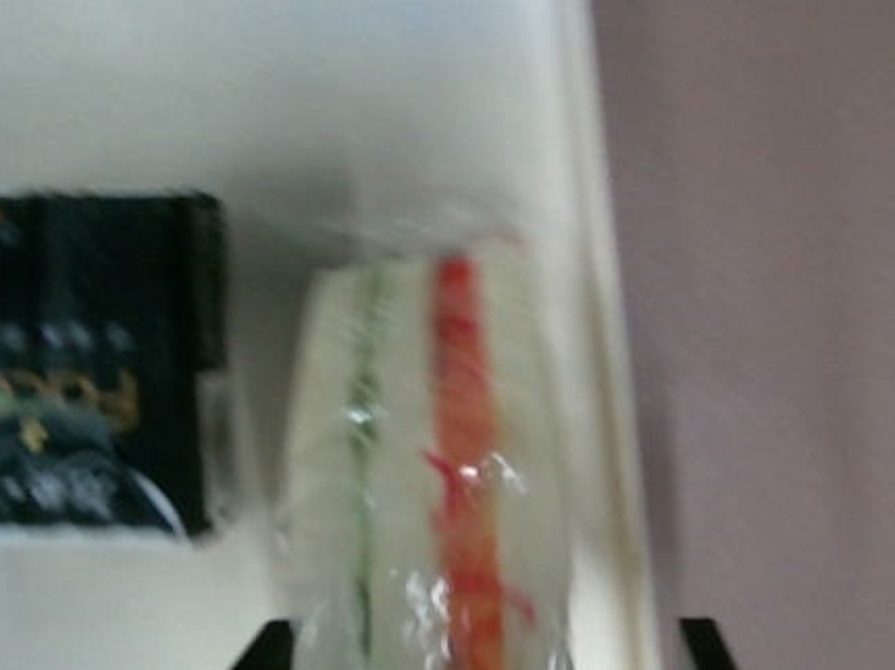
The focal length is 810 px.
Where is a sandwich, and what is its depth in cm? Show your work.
Location: (431, 552)
Opposite edges: (282, 550), (569, 550)
Size in pixels = 569 − 282 = 287 px
Real size ≈ 4.7 cm
Distance = focal length × real size ÷ size in pixels = 810 × 4.7 ÷ 287 = 13.3 cm
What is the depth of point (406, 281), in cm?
14.7
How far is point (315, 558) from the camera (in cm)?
12.6
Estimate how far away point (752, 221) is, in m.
0.193
